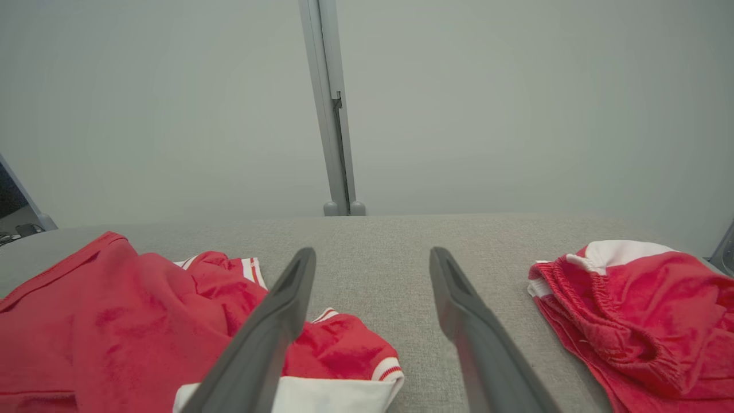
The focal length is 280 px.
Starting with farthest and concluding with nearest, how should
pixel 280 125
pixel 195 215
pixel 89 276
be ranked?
pixel 195 215, pixel 280 125, pixel 89 276

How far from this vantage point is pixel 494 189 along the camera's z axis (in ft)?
2.250

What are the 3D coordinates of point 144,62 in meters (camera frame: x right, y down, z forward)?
(-0.502, -0.383, 0.622)

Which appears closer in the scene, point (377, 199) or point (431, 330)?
point (431, 330)

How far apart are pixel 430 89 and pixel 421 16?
0.424ft

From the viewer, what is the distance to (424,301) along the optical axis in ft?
0.824

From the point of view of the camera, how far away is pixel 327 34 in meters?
0.560

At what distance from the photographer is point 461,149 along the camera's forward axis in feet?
2.113

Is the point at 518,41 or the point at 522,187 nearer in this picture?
the point at 518,41

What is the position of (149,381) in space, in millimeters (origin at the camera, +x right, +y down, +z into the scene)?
(-127, 89, 163)

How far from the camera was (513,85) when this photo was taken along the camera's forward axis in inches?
22.15

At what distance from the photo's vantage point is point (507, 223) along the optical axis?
14.67 inches

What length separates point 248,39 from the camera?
57.9 centimetres

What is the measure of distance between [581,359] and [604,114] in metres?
0.616

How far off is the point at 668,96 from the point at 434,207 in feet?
1.713

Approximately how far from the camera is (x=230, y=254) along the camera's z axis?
34.2 centimetres

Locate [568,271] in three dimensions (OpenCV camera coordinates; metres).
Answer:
(0.162, 0.032, 0.221)

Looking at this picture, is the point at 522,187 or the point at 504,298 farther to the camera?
the point at 522,187

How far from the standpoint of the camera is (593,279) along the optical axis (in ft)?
0.665

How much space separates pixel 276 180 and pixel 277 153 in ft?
0.245

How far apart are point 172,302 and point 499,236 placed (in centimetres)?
33.7

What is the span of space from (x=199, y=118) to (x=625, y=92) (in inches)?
36.92

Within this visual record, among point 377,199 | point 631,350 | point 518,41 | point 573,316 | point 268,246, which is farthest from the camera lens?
point 377,199
